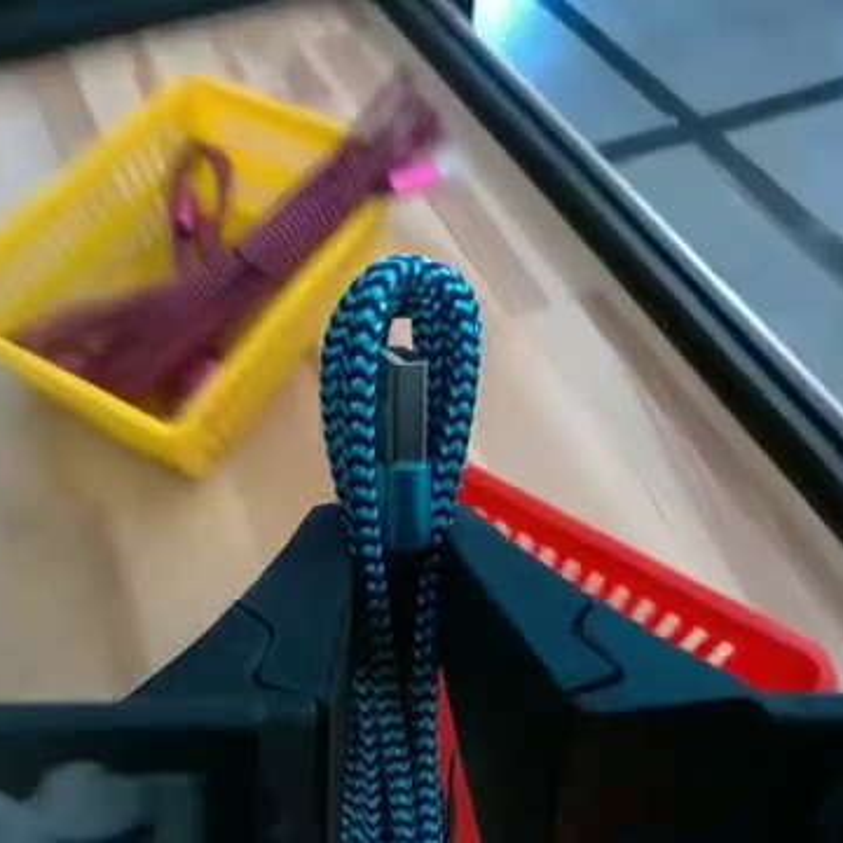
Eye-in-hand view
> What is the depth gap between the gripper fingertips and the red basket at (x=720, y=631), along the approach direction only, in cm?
6.2 cm.
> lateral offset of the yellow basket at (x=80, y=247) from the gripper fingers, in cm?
11.0 cm left.
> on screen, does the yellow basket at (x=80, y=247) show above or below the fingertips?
Above.
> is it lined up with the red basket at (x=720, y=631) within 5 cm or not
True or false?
False.
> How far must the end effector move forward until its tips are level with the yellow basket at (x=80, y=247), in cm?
20.7 cm.
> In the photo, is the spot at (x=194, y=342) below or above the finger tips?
Above.
